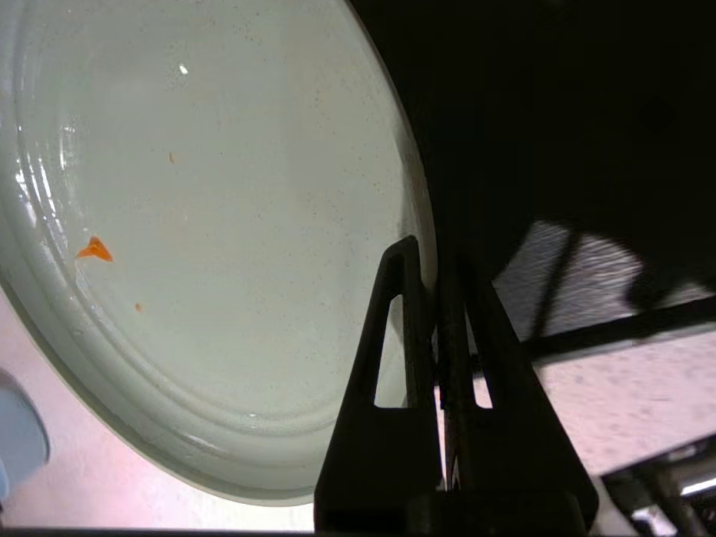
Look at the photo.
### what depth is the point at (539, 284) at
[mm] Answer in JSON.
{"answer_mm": 189}

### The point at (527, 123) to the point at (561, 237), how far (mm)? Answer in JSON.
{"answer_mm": 43}

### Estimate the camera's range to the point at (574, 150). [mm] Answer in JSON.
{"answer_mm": 168}

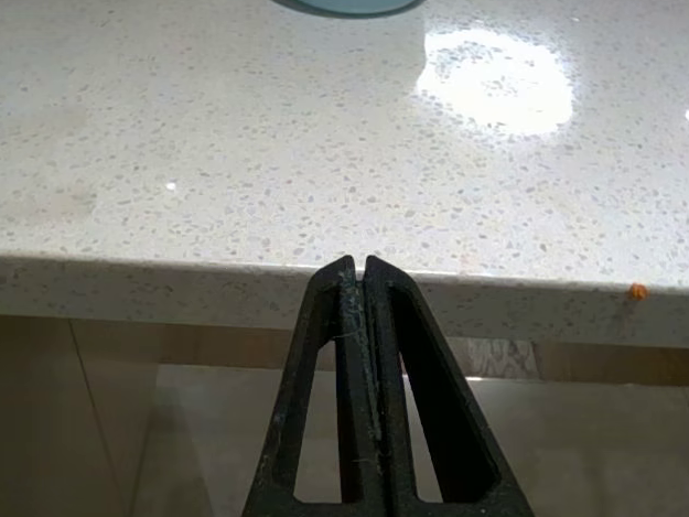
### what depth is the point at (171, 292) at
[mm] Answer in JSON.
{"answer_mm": 279}

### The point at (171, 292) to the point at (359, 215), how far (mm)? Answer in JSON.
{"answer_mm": 83}

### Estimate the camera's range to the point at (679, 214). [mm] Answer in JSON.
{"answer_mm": 321}

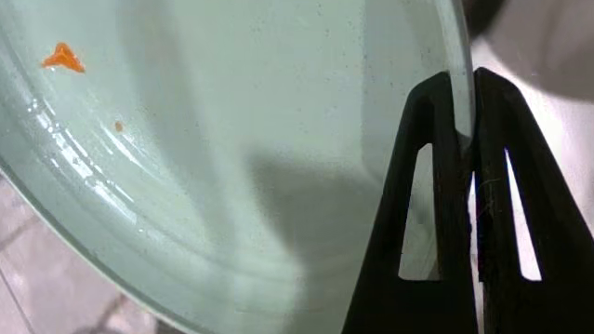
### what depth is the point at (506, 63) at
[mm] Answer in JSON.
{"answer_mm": 536}

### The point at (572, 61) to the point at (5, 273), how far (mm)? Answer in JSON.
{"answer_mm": 807}

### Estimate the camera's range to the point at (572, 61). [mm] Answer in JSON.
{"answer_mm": 506}

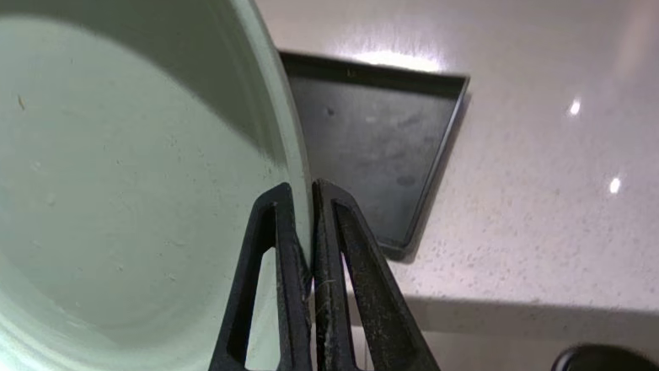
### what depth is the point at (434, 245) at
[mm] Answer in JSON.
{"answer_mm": 381}

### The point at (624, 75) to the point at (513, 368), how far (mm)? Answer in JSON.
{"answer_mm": 902}

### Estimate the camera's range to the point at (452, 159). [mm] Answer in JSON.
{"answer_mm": 458}

